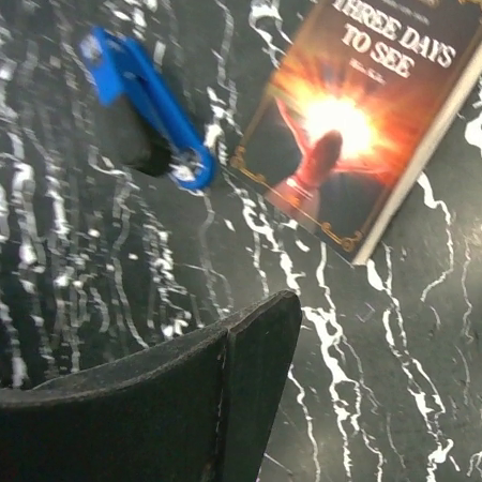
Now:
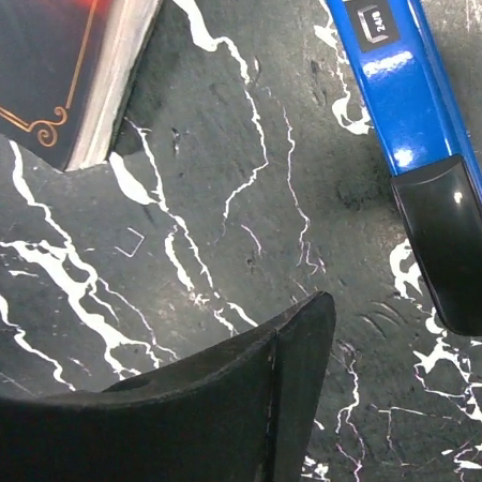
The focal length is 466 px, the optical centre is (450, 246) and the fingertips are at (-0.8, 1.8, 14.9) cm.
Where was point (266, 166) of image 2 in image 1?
[451, 271]
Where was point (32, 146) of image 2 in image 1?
[339, 250]
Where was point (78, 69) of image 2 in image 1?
[373, 212]
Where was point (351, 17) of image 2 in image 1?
out of view
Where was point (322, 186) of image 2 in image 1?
out of view
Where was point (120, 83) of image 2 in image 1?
[386, 221]
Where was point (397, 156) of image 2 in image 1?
out of view
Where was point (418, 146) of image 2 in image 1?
out of view
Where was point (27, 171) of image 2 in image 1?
[325, 267]
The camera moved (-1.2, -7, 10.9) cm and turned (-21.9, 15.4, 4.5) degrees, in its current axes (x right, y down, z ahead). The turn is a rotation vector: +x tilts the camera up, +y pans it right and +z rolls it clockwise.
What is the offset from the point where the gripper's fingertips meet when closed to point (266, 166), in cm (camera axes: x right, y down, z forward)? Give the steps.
In image 1: (451, 271)
Lens distortion: small
With the camera's turn undone = (451, 271) rotated by (21.9, -15.4, -4.5) degrees = (312, 89)
Disparity in y = 89 - 166 = -77 px
Pixels from centre = 89 - 246 = -157 px
Depth = (focal length * move down - pixels from centre * move ahead) / disparity = (466 * (-7) - (-157) * 10.9) / (-77) = (-3262 - (-1711.3)) / (-77) = -1550.7 / (-77) = 20.1 cm
Right of the camera = (x - centre x) * depth / focal length = (266 - 450) * 20.1 / 466 = -7.9 cm
Down from the camera = (y - centre y) * depth / focal length = (166 - 246) * 20.1 / 466 = -3.5 cm
From the fingertips = (right, down, depth) - fingertips = (-7.9, -3.5, 20.1) - (-0.8, 1.8, 14.9) = (-7.1, -5.3, 5.2) cm
Would the fingertips close on that exact spot? no
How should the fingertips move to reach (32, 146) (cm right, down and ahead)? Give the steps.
In image 1: (339, 250)
Lens distortion: small
With the camera's turn undone = (339, 250) rotated by (21.9, -15.4, -4.5) degrees = (171, 68)
Disparity in x = 171 - 32 = 139 px
Pixels from centre = 171 - 450 = -279 px
Depth = (focal length * move right - pixels from centre * move ahead) / disparity = (466 * (-1.2) - (-279) * 10.9) / 139 = (-559.2 - (-3041.1)) / 139 = 2481.9 / 139 = 17.9 cm
Right of the camera ≈ -16.3 cm
Down from the camera ≈ -3.9 cm
From the fingertips = (right, down, depth) - fingertips = (-16.3, -3.9, 17.9) - (-0.8, 1.8, 14.9) = (-15.5, -5.7, 3.0) cm
Would the fingertips close on that exact spot? no
